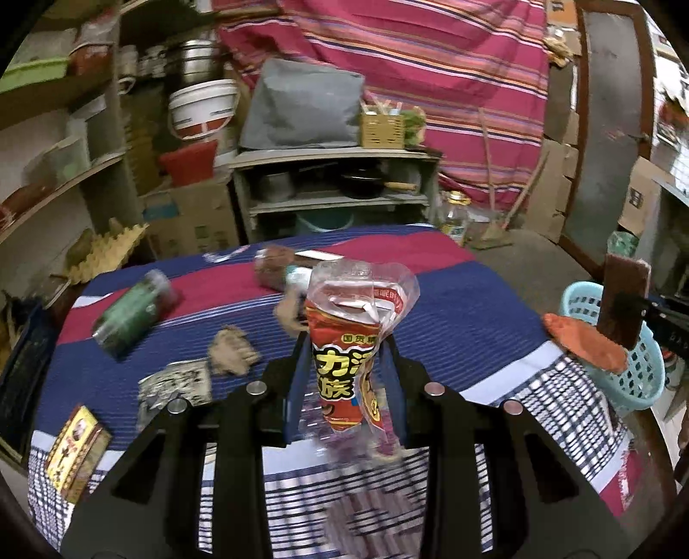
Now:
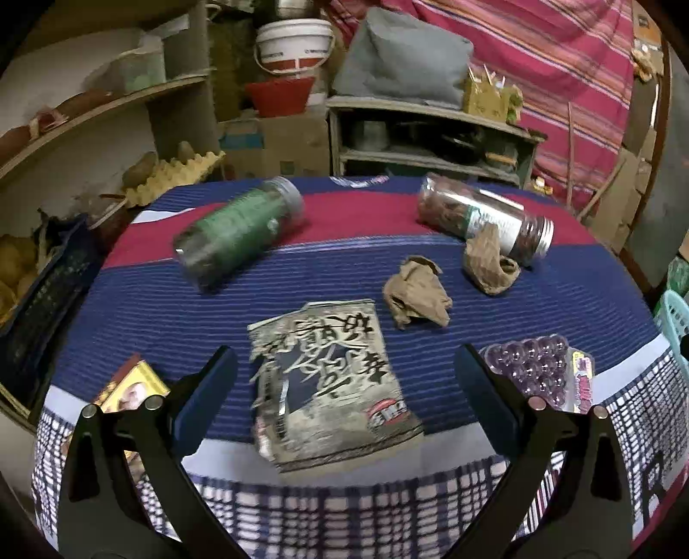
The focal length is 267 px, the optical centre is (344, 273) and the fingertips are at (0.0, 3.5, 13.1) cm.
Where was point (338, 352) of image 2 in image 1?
[177, 395]
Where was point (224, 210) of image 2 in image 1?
[120, 302]
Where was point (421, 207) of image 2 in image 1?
[258, 275]
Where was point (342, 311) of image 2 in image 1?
[185, 368]
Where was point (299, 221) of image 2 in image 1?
[172, 300]
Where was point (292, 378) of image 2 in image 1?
[154, 412]
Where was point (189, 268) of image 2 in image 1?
[102, 346]
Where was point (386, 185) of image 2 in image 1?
[244, 254]
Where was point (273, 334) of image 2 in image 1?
[148, 385]
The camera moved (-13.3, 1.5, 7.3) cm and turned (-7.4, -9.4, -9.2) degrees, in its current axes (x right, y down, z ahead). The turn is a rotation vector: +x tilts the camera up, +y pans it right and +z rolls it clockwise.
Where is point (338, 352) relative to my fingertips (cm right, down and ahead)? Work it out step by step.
Match in image 1: (177, 395)
Lens distortion: too large to triangulate
Depth ≈ 16.0 cm
Right of the camera = (x − centre x) × depth / focal length = (338 − 344) × 16.0 / 267 = -0.4 cm
Down from the camera = (y − centre y) × depth / focal length = (352 − 273) × 16.0 / 267 = 4.7 cm
Offset = (right, down, depth) − fingertips = (-0.4, 4.7, 16.0) − (0.0, 3.5, 13.1) = (-0.4, 1.2, 2.9) cm
Would the fingertips close on that exact spot? no
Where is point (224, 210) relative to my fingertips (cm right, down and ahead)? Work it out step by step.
Match in image 1: (120, 302)
Lens distortion: too large to triangulate
Depth ≈ 20.9 cm
Right of the camera ≈ -10.3 cm
Down from the camera ≈ -5.4 cm
Offset = (right, down, depth) − fingertips = (-10.3, -5.4, 20.9) − (0.0, 3.5, 13.1) = (-10.3, -8.9, 7.8) cm
Would the fingertips close on that exact spot? no
